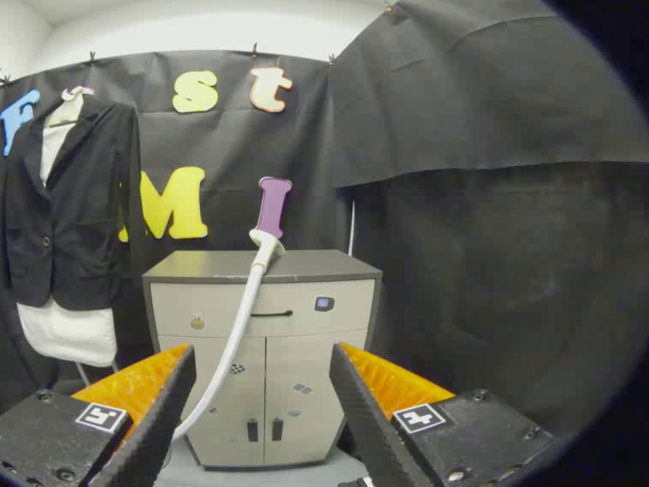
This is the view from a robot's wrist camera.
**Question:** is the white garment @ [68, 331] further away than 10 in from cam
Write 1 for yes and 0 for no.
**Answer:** 1

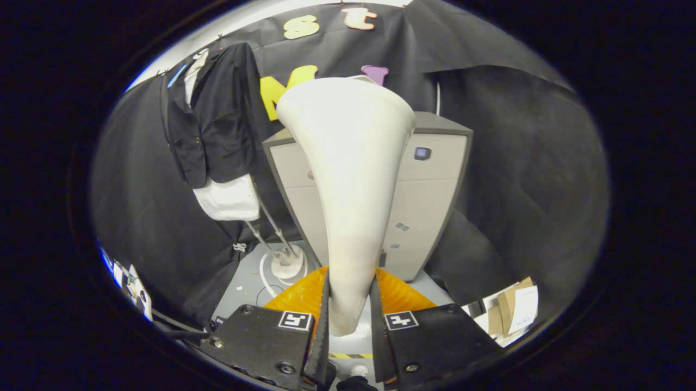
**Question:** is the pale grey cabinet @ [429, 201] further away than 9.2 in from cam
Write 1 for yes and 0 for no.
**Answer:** 1

